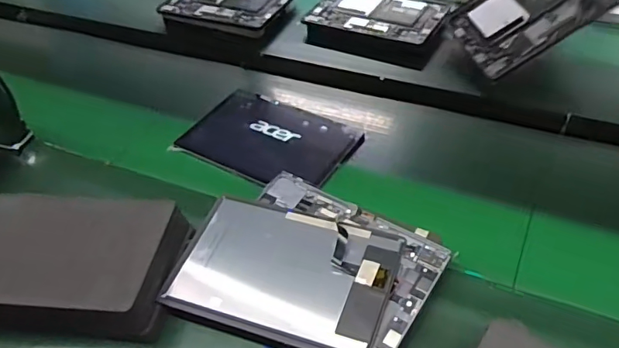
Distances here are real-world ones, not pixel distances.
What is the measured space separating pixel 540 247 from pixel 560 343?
13.1cm

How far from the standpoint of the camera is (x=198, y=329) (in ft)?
1.888

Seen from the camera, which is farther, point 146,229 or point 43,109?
point 43,109

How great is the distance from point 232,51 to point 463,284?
64.2 centimetres

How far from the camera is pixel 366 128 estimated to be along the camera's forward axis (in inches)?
30.39

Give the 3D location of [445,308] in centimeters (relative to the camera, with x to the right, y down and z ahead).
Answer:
(15.9, 15.6, 55.1)

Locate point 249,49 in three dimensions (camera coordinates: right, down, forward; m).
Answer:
(-0.111, -0.239, 0.984)

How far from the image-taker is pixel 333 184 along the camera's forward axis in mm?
703

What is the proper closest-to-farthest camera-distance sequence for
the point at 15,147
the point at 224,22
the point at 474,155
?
the point at 474,155
the point at 15,147
the point at 224,22

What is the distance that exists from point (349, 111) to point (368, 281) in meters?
0.357

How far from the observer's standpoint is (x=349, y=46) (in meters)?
0.955

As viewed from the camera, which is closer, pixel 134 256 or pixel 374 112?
pixel 134 256

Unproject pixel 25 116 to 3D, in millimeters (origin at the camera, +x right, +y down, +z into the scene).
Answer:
(-439, -87, 815)

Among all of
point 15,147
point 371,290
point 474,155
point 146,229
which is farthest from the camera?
point 15,147

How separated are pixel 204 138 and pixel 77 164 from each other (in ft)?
0.637

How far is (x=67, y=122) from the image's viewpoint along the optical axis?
857 millimetres

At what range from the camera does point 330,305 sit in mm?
576

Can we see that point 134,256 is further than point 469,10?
No

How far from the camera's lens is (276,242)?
60.7 centimetres

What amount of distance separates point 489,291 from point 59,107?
2.355 ft

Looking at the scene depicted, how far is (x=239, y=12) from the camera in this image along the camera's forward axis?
1045 mm

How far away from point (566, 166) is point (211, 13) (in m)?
0.740

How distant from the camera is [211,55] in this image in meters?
0.987
